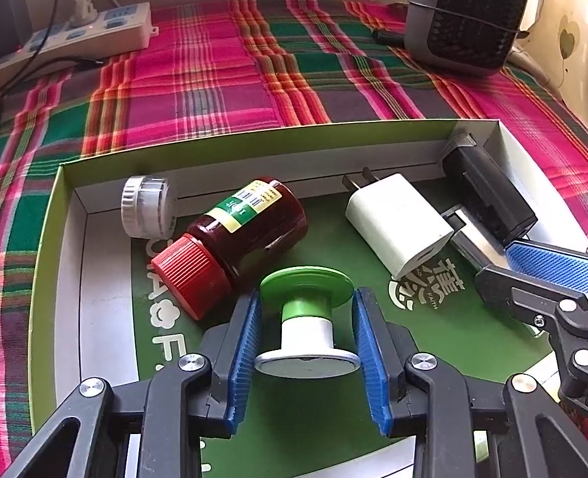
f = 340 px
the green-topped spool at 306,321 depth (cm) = 10.5
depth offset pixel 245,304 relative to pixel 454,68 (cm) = -15.8
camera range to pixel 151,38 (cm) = 26.2
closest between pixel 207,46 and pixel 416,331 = pixel 416,331
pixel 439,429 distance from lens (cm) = 5.7
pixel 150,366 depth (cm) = 11.3
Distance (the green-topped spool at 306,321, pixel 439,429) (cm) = 5.6
